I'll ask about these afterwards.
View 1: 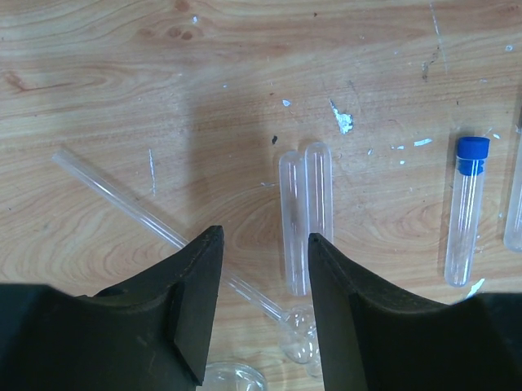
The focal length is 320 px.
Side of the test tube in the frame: right.
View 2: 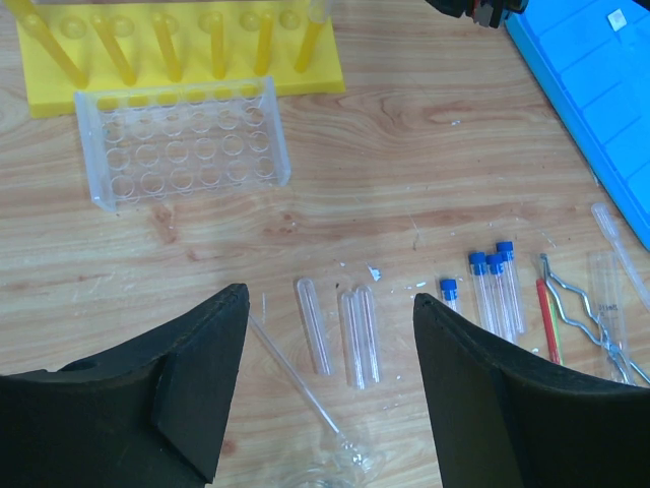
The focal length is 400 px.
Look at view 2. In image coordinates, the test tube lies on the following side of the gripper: right.
